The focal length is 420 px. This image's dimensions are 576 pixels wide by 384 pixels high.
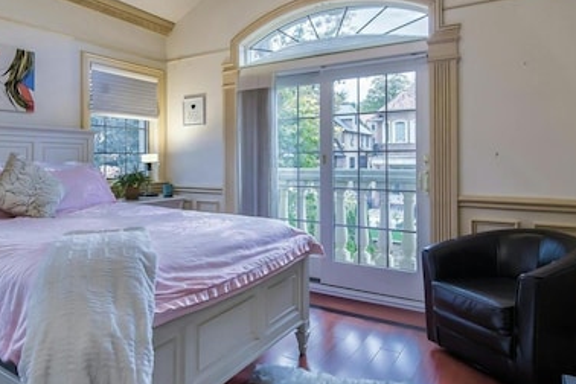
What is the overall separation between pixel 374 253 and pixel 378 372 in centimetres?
133

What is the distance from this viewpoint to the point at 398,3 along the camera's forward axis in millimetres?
3416

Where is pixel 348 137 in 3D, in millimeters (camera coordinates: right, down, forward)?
(514, -487, 3693)

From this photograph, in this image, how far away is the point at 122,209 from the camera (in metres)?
2.96

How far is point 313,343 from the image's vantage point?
2826 mm

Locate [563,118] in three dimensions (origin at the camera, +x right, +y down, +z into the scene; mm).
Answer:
(1816, -504, 2895)

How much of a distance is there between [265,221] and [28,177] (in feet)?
5.30

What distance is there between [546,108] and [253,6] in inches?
105

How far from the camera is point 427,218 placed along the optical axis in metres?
3.41

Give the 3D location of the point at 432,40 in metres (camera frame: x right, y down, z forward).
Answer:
(1.09, -1.17, 3.20)

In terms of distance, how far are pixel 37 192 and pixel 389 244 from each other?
8.87ft

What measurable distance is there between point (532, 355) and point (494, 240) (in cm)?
88

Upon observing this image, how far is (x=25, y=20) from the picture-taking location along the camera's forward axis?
3.23 m

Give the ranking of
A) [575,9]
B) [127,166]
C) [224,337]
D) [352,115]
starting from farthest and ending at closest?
[127,166] → [352,115] → [575,9] → [224,337]

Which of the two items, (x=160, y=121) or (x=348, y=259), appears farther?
(x=160, y=121)

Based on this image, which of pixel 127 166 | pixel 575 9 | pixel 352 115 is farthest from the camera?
pixel 127 166

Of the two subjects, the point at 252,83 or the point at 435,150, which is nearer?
the point at 435,150

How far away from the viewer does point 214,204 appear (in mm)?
4362

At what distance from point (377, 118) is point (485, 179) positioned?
948 millimetres

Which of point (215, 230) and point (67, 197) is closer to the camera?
point (215, 230)

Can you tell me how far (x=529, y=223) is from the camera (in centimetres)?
306

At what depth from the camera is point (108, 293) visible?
1.32 meters

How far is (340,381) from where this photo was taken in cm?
227
